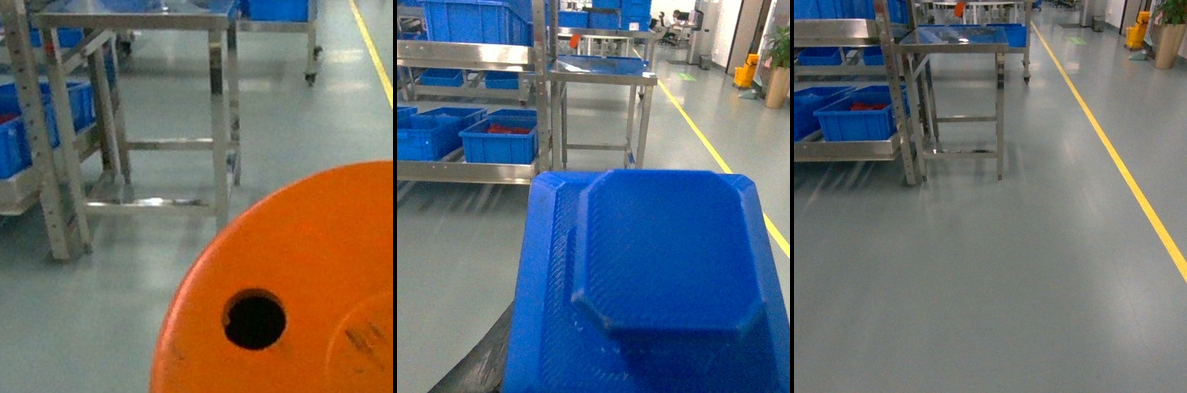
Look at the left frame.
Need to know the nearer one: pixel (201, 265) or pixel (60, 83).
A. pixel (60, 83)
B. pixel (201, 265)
B. pixel (201, 265)
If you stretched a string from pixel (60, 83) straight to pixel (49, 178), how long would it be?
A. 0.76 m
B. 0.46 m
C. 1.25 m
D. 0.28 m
D. 0.28 m
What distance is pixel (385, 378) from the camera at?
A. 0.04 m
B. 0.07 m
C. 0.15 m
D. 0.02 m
B. 0.07 m
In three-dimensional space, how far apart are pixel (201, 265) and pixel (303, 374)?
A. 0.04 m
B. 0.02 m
B. 0.02 m
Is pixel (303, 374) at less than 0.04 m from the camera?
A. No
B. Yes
A. No
